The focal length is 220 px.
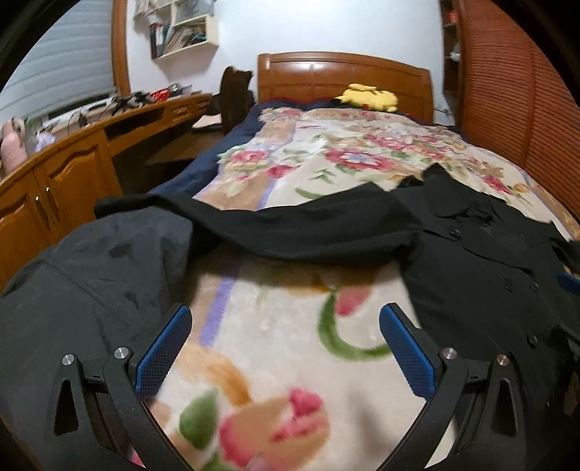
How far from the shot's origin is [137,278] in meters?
0.156

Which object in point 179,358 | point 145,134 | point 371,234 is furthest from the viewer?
point 145,134

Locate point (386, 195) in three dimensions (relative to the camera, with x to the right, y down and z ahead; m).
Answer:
(0.130, -0.062, 0.258)

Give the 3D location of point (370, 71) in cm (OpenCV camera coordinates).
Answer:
(63.2, -126.9, 119.1)

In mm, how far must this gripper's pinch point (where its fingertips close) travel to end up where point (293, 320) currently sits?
64

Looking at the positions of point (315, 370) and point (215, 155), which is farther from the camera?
point (215, 155)

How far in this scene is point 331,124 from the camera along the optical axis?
925 millimetres

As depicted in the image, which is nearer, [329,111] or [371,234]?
[371,234]

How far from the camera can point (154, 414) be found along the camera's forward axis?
10.8 centimetres

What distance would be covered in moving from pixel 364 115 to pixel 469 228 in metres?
1.139

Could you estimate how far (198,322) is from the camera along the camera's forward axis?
18.4 centimetres

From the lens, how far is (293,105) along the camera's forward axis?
1224mm

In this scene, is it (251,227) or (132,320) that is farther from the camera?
(251,227)

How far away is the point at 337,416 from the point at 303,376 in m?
0.040

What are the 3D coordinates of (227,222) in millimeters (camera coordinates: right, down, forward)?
(-60, -23, 235)

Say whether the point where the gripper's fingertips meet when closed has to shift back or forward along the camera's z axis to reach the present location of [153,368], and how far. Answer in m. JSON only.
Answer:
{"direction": "back", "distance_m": 0.067}

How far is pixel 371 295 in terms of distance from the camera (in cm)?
20.3

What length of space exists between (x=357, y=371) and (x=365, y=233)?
14.3 centimetres

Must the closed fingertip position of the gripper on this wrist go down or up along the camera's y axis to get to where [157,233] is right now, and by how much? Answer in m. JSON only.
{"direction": "up", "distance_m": 0.045}

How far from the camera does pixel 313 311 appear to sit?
0.192 m

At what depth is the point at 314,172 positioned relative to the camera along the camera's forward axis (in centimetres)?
43.6

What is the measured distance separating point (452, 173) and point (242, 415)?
691mm

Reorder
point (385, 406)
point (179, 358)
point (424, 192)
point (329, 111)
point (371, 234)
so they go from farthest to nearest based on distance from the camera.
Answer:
point (329, 111) → point (424, 192) → point (371, 234) → point (179, 358) → point (385, 406)

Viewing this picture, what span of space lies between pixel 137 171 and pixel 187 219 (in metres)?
0.997

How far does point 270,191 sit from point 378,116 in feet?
3.774

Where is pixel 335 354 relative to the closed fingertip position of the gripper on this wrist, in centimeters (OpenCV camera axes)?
(4.1, 5.2, 2.7)

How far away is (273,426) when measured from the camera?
111 millimetres
